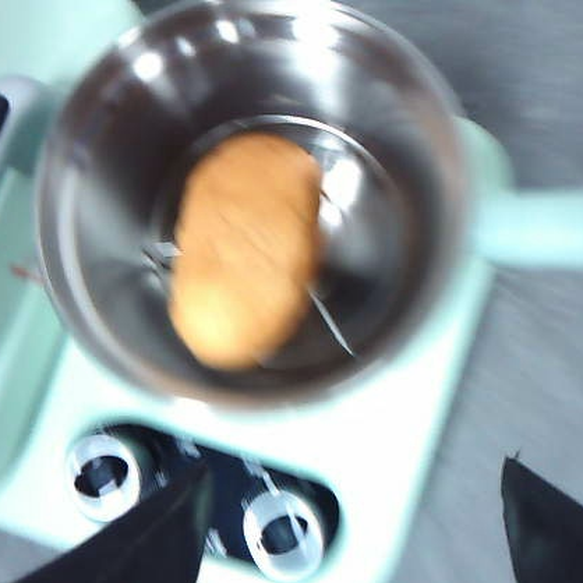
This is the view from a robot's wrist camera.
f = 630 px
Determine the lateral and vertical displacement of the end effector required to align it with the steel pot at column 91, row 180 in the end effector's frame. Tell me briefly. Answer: The gripper should go 9.3cm left and 4.2cm up.
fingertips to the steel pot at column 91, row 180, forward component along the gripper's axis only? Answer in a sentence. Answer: To be level with the steel pot at column 91, row 180, the gripper must still advance 12.4cm.
